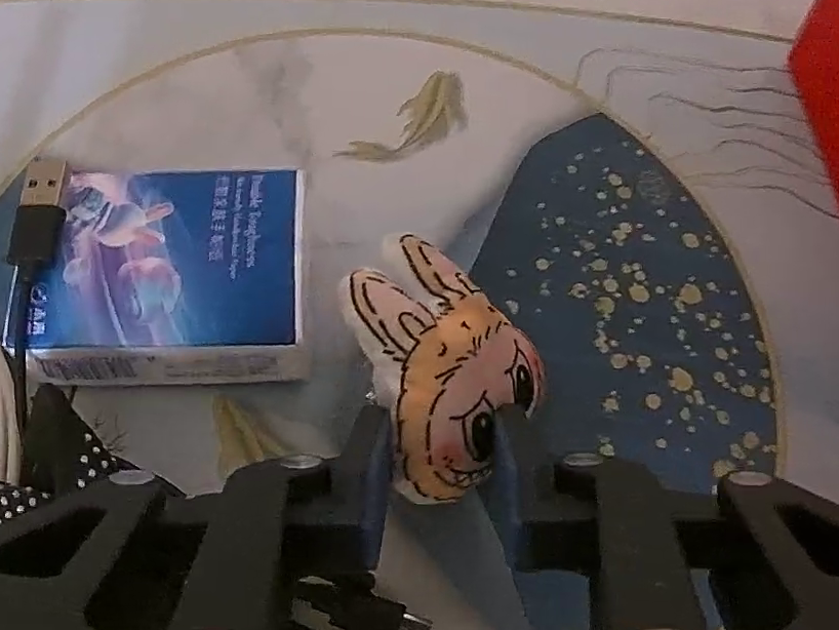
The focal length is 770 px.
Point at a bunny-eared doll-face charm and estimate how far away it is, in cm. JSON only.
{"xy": [455, 361], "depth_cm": 14.9}
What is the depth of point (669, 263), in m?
0.227
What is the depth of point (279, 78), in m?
0.252
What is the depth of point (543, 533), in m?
0.096
